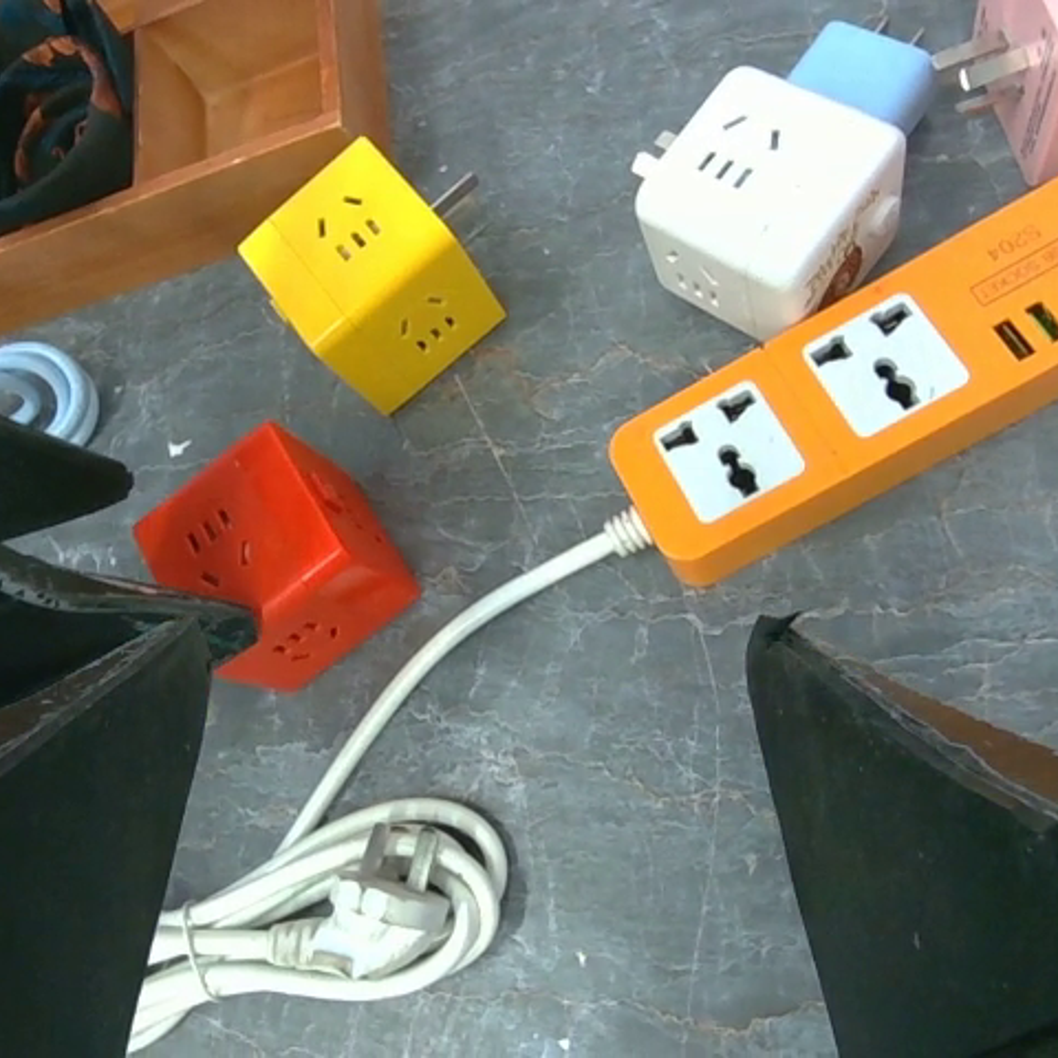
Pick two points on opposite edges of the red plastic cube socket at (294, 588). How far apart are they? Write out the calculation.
Real size ≈ 7.6 cm
Opposite edges: (202, 468), (344, 654)
Apparent size = √((344 − 202)² + (654 − 468)²) = 234 px
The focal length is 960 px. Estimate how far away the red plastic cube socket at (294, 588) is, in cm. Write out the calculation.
Depth = focal length × real size ÷ apparent size = 960 × 7.6 ÷ 234 = 31.2 cm
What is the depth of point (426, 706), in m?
0.320
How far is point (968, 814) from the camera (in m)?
0.083
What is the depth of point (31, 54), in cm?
39.0
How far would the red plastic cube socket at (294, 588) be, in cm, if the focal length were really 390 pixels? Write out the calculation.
Depth = focal length × real size ÷ apparent size = 390 × 7.6 ÷ 234 = 12.7 cm
